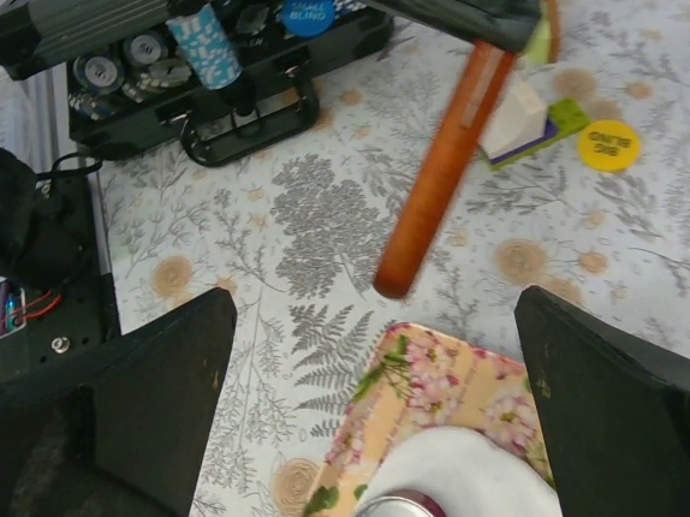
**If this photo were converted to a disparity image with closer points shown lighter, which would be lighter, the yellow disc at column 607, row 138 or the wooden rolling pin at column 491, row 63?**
the wooden rolling pin

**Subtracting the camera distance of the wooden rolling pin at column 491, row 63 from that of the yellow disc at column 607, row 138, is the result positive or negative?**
positive

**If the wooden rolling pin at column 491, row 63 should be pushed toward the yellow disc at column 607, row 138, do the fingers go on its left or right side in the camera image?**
left

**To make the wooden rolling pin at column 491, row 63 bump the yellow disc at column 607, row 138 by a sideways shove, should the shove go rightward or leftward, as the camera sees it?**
rightward

